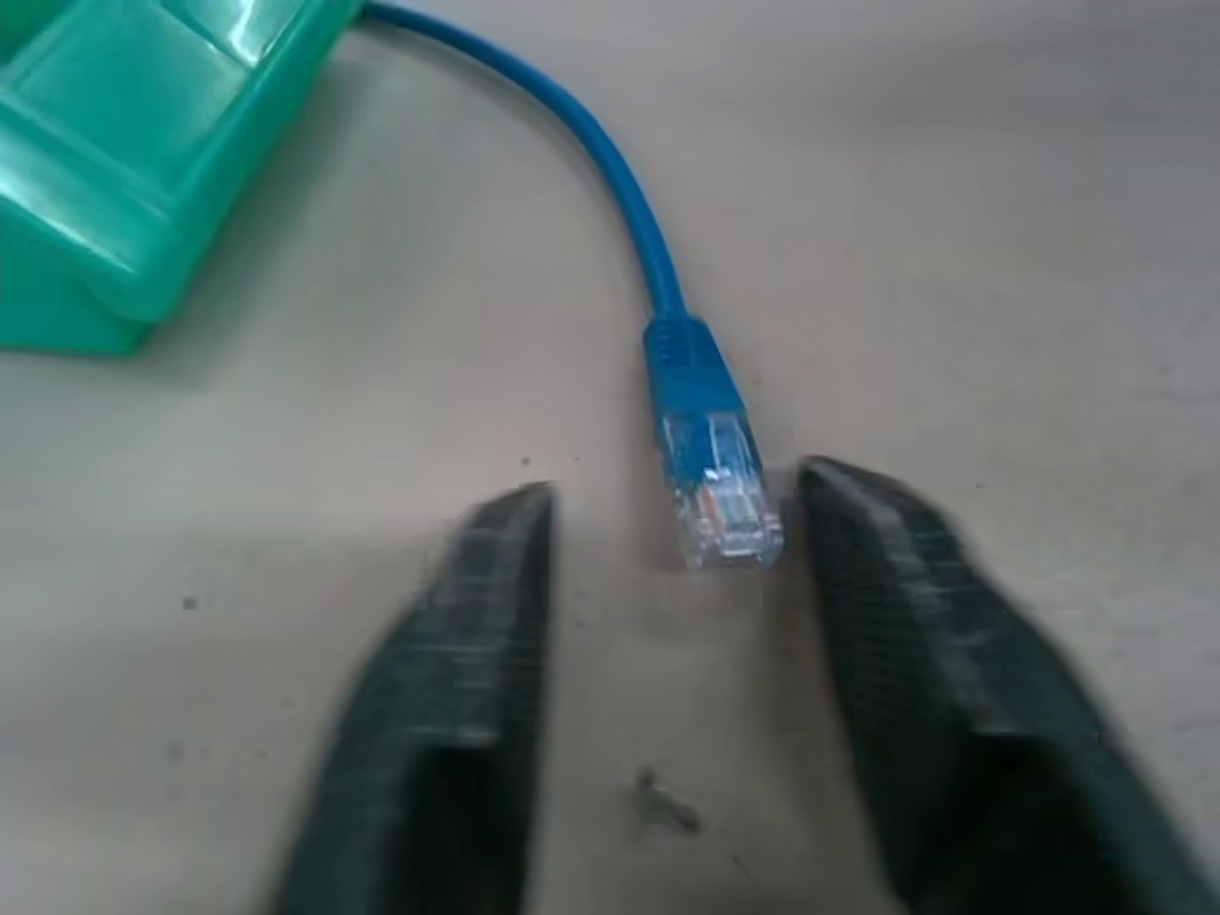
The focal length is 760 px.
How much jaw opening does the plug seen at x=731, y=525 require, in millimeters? 12 mm.
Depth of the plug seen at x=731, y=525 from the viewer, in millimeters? 93 mm.
